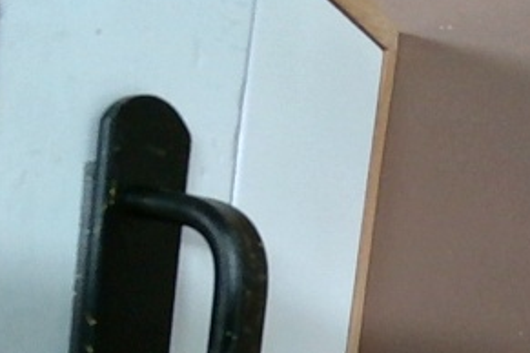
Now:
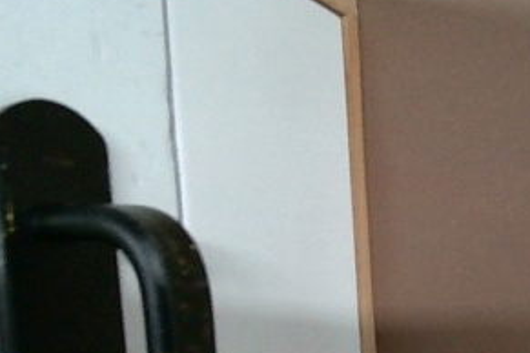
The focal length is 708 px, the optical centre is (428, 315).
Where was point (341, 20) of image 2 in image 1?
[383, 54]
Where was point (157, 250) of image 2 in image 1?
[236, 243]
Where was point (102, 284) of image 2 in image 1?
[167, 260]
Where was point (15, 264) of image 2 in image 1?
[108, 232]
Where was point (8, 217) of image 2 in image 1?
[111, 191]
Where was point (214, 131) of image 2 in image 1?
[268, 138]
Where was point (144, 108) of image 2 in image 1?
[221, 111]
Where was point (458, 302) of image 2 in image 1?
[441, 324]
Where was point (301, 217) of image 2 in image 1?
[320, 224]
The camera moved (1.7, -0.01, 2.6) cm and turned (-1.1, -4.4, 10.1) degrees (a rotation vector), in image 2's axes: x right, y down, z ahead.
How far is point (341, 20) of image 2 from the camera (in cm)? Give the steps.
Match in image 1: (383, 54)
Lens distortion: small
Without the rotation = (383, 54) rotated by (1.1, 4.4, -10.1) degrees = (391, 47)
Disparity in x = 391 - 341 = 50 px
Pixels from centre = 391 - 428 = -37 px
Depth = (focal length * move right - pixels from centre * move ahead) / disparity = (708 * 1.7 - (-37) * 2.6) / 50 = (1203.6 - (-96.2)) / 50 = 1299.8 / 50 = 26.0 cm
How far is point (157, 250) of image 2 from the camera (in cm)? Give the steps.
Match in image 1: (236, 243)
Lens distortion: small
Without the rotation = (236, 243) rotated by (1.1, 4.4, -10.1) degrees = (282, 260)
Disparity in x = 282 - 157 = 125 px
Pixels from centre = 282 - 428 = -146 px
Depth = (focal length * move right - pixels from centre * move ahead) / disparity = (708 * 1.7 - (-146) * 2.6) / 125 = (1203.6 - (-379.6)) / 125 = 1583.2 / 125 = 12.7 cm
